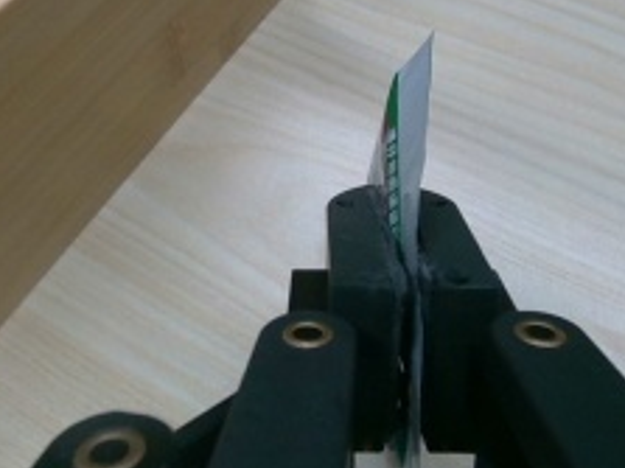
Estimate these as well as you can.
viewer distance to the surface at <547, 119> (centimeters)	19.5
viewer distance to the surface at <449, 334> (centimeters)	7.6
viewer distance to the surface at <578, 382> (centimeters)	6.1
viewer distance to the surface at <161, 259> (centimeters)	17.5
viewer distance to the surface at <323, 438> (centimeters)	5.5
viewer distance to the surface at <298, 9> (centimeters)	21.9
